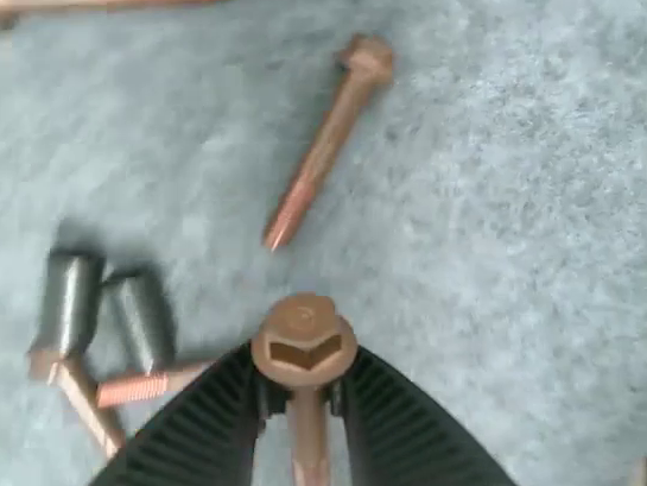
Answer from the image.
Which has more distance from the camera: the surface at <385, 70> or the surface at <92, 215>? surface at <92, 215>
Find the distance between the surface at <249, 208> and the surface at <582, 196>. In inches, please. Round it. 5
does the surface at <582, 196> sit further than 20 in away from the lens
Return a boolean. False
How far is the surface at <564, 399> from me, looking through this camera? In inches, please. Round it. 8
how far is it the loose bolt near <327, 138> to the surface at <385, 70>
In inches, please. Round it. 1
